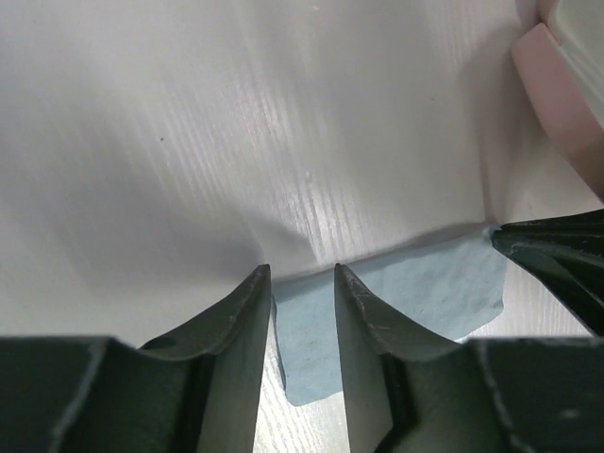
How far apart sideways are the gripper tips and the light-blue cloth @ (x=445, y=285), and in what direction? 8.0 centimetres right
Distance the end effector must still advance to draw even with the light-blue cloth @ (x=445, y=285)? 1.8 centimetres
